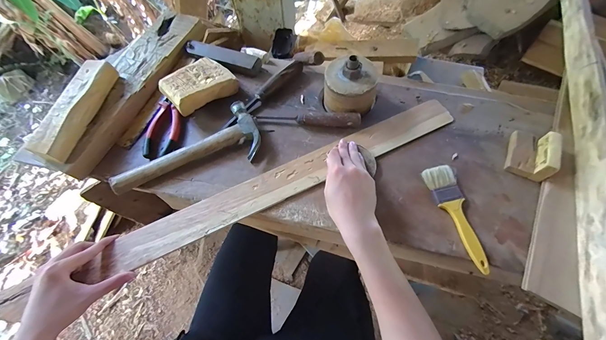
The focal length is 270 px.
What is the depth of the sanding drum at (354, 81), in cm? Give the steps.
Edges: (351, 54), (351, 112)
Real size parallel to the image plane ≈ 11.4 cm
Size in the image = 112 - 54 = 58 px
Depth = focal length × real size / size in the image = 270 × 11.4 / 58 = 53.1 cm
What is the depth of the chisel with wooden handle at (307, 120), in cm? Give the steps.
Edges: (255, 118), (361, 120)
Real size parallel to the image plane ≈ 21.2 cm
Size in the image = √((361 - 255)² + (120 - 118)²) = 106 px
Depth = focal length × real size / size in the image = 270 × 21.2 / 106 = 54.0 cm
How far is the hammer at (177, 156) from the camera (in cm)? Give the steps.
Edges: (116, 194), (249, 113)
Real size parallel to the image plane ≈ 29.7 cm
Size in the image = √((249 - 116)² + (194 - 113)²) = 156 px
Depth = focal length × real size / size in the image = 270 × 29.7 / 156 = 51.4 cm
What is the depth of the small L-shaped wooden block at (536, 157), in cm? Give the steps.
Edges: (506, 156), (561, 156)
Real size parallel to the image plane ≈ 9.5 cm
Size in the image = 561 - 506 = 55 px
Depth = focal length × real size / size in the image = 270 × 9.5 / 55 = 46.6 cm
